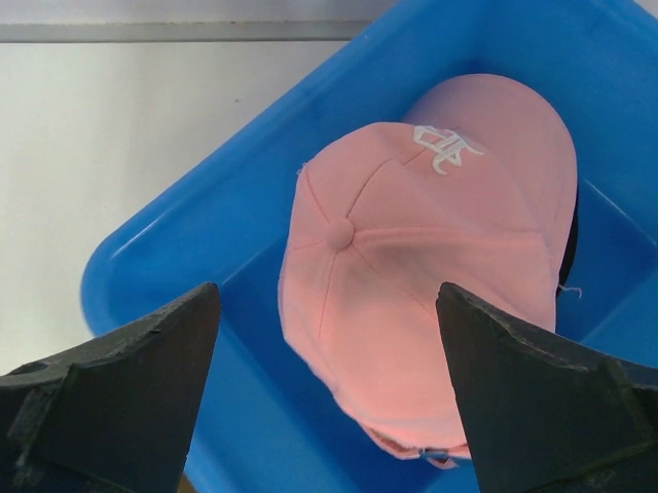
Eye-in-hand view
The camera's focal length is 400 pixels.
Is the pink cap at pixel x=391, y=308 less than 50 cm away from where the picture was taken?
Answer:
yes
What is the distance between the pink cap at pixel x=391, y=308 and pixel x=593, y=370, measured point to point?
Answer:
12.2 cm
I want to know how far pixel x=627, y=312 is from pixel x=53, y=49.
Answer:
62.2 cm
